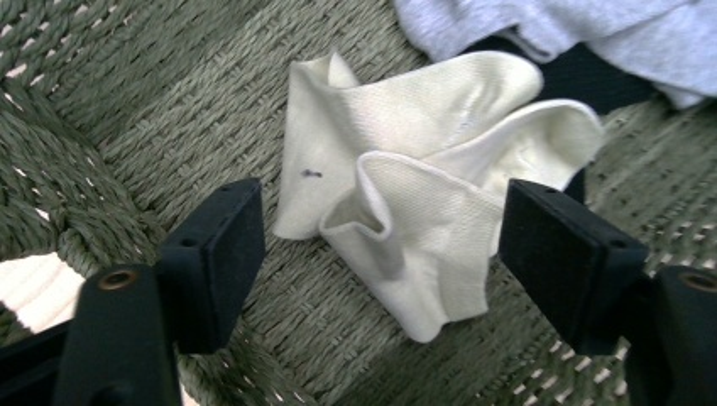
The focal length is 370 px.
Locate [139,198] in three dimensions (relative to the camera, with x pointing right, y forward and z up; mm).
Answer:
(-107, 178, 2)

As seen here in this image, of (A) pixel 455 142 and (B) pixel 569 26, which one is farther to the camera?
(B) pixel 569 26

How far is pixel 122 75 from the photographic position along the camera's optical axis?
17.7 cm

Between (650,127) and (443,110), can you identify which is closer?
(443,110)

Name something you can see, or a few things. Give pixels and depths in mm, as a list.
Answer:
- crumpled cream sock [423, 210]: 136 mm

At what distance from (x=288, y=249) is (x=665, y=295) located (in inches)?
5.80

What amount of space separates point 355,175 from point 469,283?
65 mm

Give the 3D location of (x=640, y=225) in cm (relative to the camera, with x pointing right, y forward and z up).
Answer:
(14.4, 18.6, -1.1)

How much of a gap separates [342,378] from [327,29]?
173 mm

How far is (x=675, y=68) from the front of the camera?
0.163 m

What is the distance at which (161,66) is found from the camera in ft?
0.585

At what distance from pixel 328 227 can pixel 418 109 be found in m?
0.056

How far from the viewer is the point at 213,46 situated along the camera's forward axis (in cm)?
17.9

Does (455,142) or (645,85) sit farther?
(645,85)

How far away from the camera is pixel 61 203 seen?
0.125 meters

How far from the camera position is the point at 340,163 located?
0.482 feet

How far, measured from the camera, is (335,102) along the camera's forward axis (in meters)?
0.140

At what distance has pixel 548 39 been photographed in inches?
6.38
